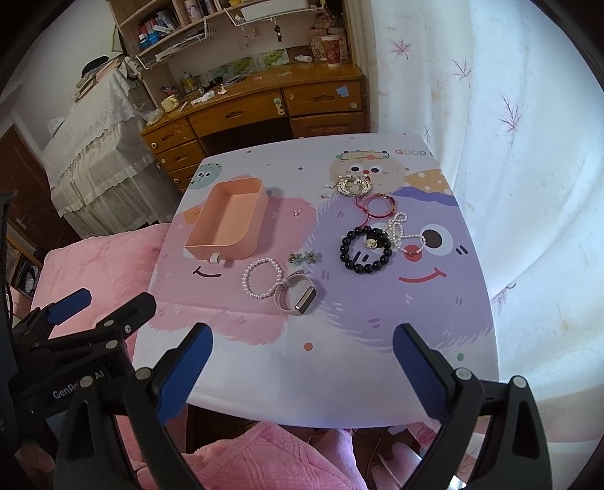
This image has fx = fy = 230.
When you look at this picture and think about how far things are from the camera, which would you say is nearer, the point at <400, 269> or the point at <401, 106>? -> Going with the point at <400, 269>.
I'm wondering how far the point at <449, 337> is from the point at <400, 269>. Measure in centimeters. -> 13.6 centimetres or so.
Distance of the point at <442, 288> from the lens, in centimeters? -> The point at <442, 288> sits about 31.8 centimetres away.
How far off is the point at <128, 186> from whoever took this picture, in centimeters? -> I'd say 112.2 centimetres.
